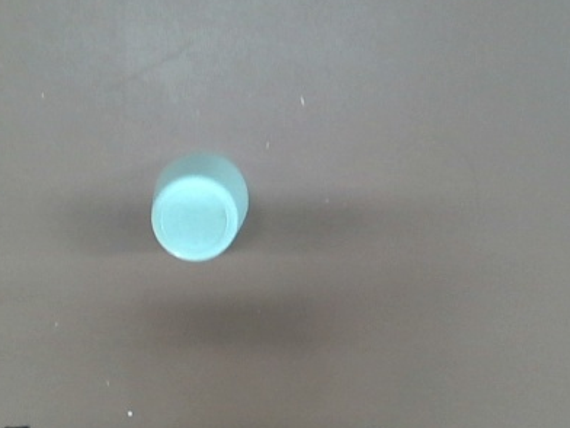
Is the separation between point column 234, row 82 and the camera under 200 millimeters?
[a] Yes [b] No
b
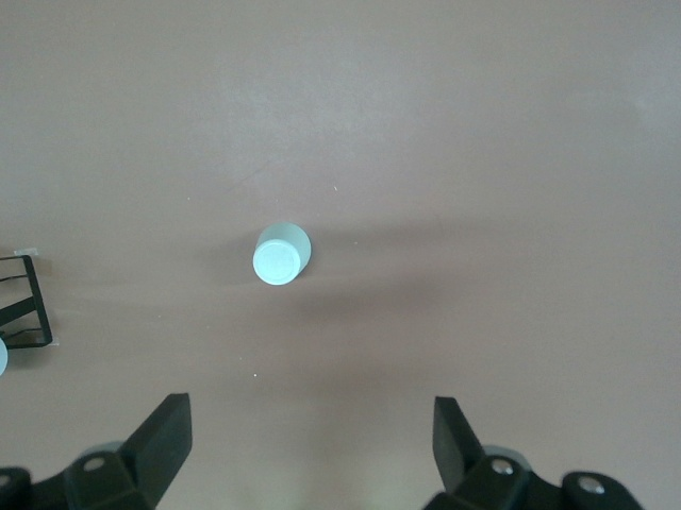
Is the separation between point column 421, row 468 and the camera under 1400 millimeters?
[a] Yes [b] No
a
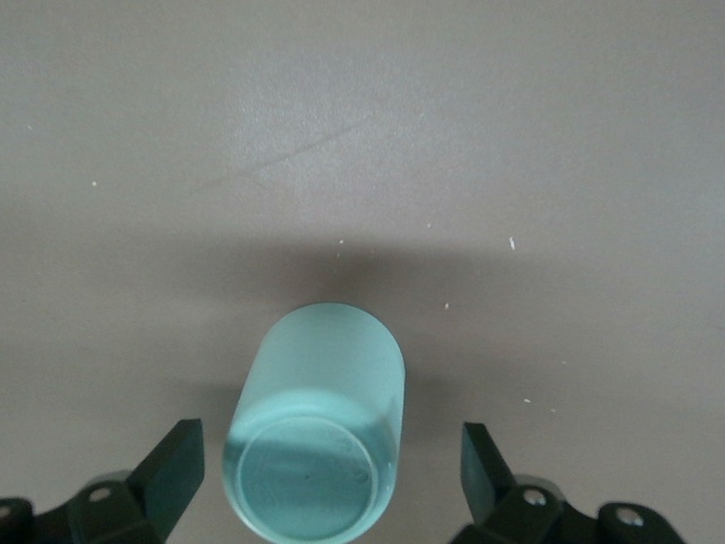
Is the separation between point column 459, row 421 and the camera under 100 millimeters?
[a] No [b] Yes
a
